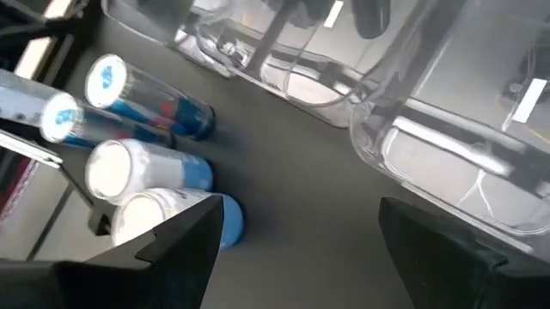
Operator check: the blue-and-silver soda can at (125,91) left or right of TCP?
left
How should I move, left or right, to get my gripper in line with the silver-topped soda can at (132,166)?
left
From the camera's perspective on the wrist, up or down to point at the blue-and-silver soda can at (125,91)?
up
